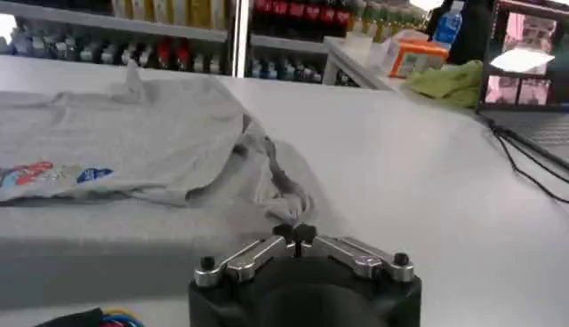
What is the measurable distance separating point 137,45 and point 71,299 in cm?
142.2

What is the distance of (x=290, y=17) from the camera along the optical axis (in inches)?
49.45

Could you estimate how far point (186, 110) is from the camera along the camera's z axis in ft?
1.414

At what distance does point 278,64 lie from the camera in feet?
4.780

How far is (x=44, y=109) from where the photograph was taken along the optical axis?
376 millimetres

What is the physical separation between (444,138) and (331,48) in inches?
28.15

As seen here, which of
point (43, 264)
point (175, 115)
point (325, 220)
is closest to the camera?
point (43, 264)

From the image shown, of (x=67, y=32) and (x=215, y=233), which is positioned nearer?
(x=215, y=233)

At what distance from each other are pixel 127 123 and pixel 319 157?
255 millimetres

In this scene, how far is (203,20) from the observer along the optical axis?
119.2 cm

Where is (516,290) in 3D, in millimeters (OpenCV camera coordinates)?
(208, 110, 265)

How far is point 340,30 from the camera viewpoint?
133.5 cm

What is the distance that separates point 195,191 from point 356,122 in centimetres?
32.3

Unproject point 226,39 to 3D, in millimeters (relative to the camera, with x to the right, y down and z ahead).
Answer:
(-258, -540, 1222)

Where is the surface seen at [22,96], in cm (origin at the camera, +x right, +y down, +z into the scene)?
(-35.7, -9.8, 39.2)

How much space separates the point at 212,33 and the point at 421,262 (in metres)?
1.201

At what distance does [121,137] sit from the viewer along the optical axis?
35.4 centimetres

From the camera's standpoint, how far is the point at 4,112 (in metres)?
0.360

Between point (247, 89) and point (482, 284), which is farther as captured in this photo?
point (247, 89)

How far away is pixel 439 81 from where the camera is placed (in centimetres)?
69.1

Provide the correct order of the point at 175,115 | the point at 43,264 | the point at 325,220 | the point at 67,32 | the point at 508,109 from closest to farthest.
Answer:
the point at 43,264
the point at 325,220
the point at 175,115
the point at 508,109
the point at 67,32

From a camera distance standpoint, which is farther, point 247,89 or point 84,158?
point 247,89

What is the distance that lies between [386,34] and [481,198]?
122.3 cm
